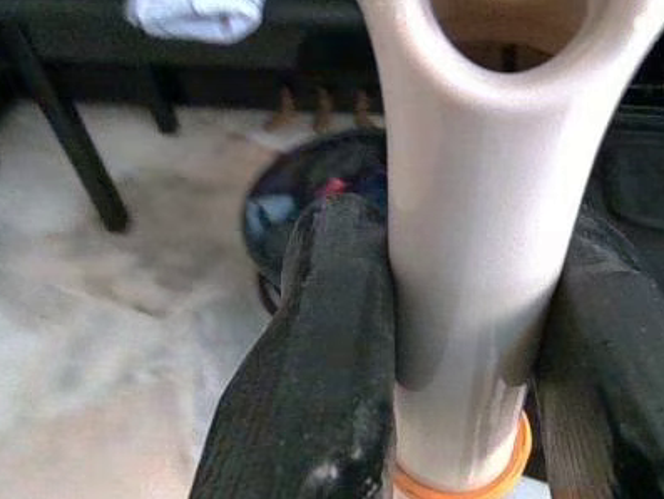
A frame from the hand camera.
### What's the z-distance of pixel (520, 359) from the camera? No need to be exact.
9 cm

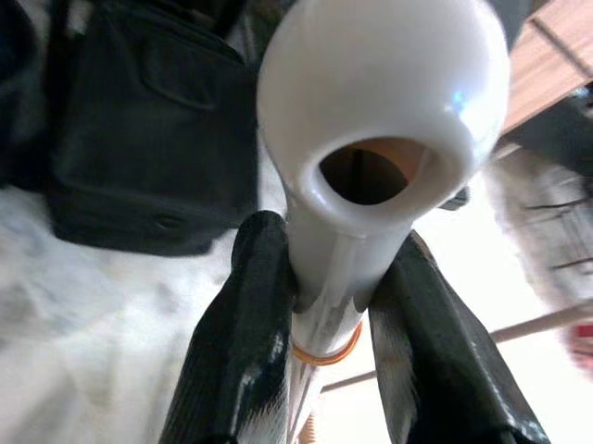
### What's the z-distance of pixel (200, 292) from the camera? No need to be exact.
86 cm

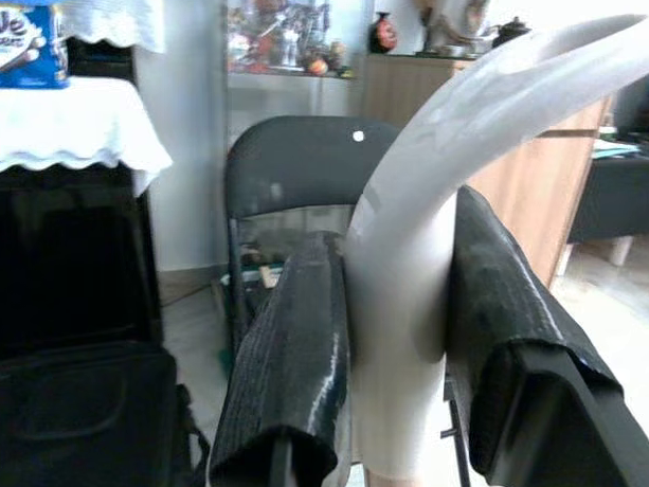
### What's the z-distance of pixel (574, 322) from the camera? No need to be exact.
6 cm

